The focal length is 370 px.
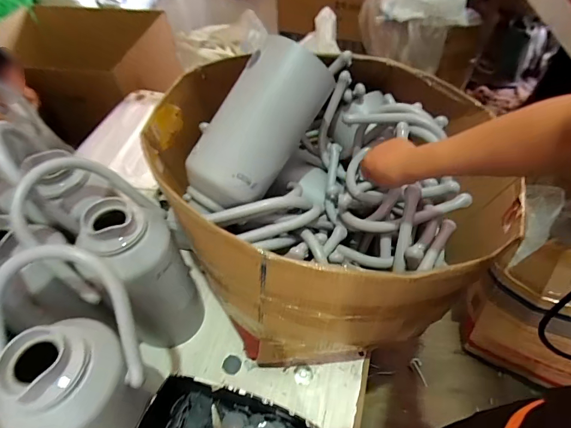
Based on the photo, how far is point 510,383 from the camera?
1.317 m

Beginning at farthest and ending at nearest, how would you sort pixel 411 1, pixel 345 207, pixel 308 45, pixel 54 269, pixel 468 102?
pixel 411 1, pixel 308 45, pixel 468 102, pixel 345 207, pixel 54 269

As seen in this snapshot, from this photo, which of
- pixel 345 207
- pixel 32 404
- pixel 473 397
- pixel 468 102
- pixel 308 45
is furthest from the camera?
pixel 308 45

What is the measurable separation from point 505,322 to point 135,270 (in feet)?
3.763

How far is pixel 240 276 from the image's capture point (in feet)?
1.983

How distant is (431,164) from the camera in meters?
0.521

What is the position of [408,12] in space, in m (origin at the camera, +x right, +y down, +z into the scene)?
(0.685, -1.117, 2.059)

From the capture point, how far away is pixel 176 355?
2.616 feet

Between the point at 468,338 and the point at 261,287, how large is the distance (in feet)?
3.498

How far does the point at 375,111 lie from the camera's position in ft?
2.530

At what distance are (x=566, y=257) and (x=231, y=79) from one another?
1.011m

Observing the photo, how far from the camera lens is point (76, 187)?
0.673m

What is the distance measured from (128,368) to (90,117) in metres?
1.398

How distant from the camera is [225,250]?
0.568m

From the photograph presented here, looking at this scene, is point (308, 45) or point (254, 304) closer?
point (254, 304)

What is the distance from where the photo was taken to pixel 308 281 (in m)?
0.541

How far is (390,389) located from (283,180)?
0.910m

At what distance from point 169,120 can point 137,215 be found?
0.248 meters

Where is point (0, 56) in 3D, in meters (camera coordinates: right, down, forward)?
(-0.984, -0.543, 1.282)

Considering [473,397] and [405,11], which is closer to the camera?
[473,397]

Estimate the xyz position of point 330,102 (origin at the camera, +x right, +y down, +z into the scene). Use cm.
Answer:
(10.0, -25.0, 82.8)

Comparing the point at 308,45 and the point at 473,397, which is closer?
the point at 473,397

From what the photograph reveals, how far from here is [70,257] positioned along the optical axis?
0.498 metres
